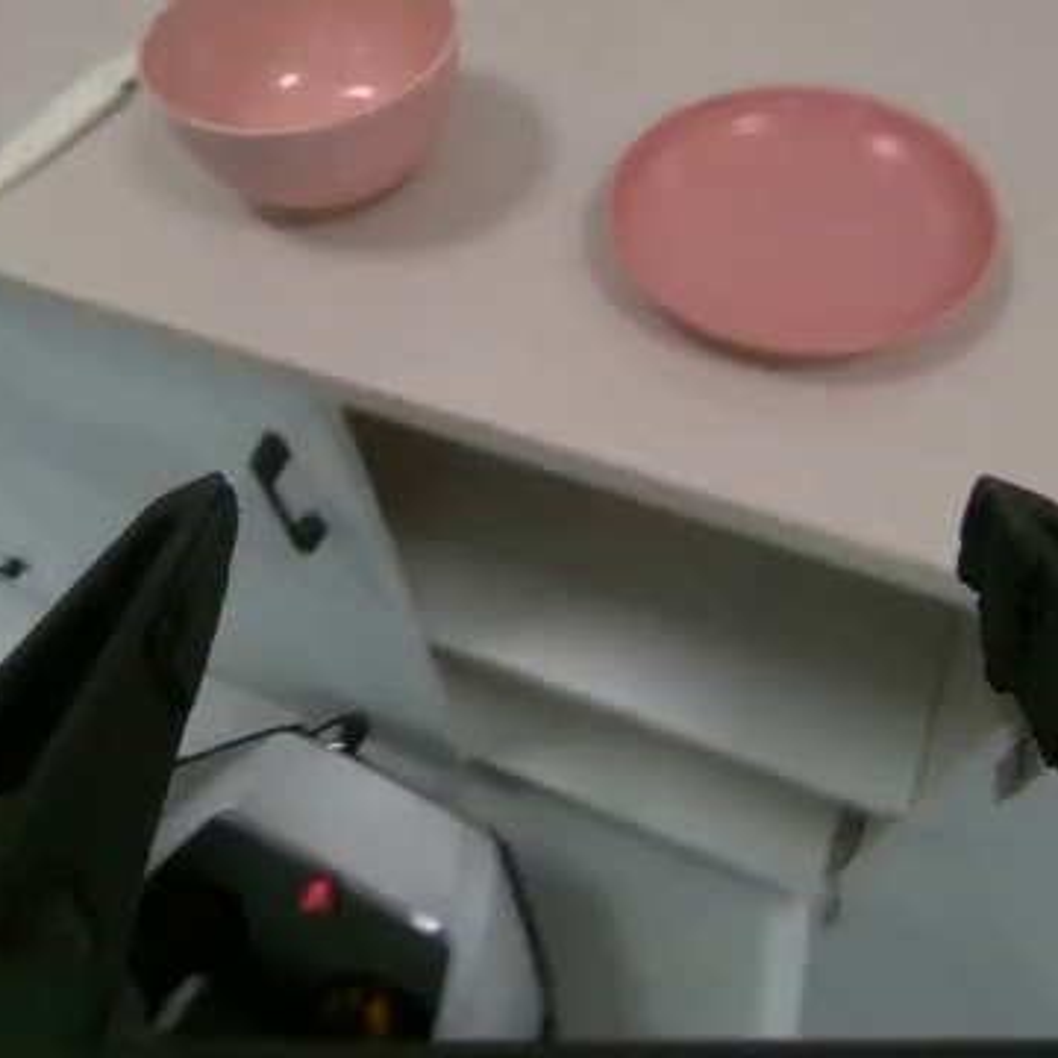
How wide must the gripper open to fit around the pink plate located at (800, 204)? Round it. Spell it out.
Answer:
Seventeen centimetres.
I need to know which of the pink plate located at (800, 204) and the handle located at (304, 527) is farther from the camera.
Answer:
The handle.
